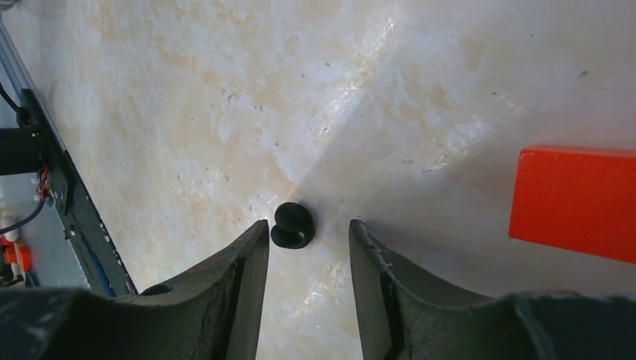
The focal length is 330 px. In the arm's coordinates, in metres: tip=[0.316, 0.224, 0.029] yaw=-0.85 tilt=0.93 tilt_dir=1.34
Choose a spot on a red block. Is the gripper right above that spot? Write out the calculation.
Red block: at (575, 187)
Spot straight below the gripper: (329, 219)
Offset right in the picture ≈ 0.094 m
Offset up in the picture ≈ 0.031 m
Picture right, in the arm's axes = (cos(yaw), sin(yaw)) = (cos(-0.85), sin(-0.85)) = (0.660, -0.751)
Picture up, in the arm's axes = (-sin(yaw), cos(yaw)) = (0.751, 0.660)
Move = offset right × picture right + offset up × picture up = 0.094 × (0.660, -0.751) + 0.031 × (0.751, 0.660) = (0.085, -0.050) m
Target = tip + move = (0.316, 0.224) + (0.085, -0.050) = (0.401, 0.174) m
Distance to move = √(0.085² + (-0.050)²) = 0.099 m
Lined up (within 0.02 m)? 0.099 ≥ 0.02, so no
